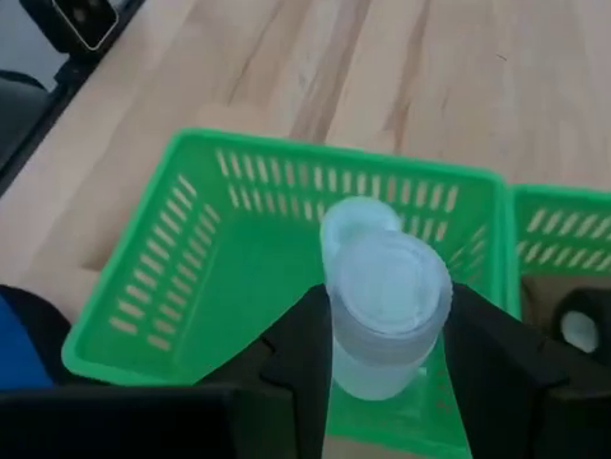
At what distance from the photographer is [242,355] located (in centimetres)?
6.9

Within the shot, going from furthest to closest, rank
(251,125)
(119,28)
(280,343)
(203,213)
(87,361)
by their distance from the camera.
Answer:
(119,28) → (251,125) → (203,213) → (87,361) → (280,343)

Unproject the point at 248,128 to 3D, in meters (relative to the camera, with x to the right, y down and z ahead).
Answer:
(-0.036, -0.067, 0.277)

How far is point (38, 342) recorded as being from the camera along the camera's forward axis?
0.655 ft

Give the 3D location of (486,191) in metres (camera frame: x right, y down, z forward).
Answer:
(0.077, -0.016, 0.167)

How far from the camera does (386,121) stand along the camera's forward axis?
10.46 inches

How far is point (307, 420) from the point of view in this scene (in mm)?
71

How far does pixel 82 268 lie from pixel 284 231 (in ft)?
0.38

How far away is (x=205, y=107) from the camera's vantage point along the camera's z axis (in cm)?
29.0

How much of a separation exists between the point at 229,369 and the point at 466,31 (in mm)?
320

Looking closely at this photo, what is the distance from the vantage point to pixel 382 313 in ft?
0.30

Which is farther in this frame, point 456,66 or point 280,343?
point 456,66

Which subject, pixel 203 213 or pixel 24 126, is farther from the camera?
pixel 24 126

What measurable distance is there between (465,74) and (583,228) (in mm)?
153

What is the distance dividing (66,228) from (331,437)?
0.633ft

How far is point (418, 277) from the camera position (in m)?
0.10

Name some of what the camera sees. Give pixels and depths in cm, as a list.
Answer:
- cap (385, 283): 9.6 cm
- tiny white round bottle (381, 320): 9.2 cm

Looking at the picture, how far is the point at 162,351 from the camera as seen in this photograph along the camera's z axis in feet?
0.65
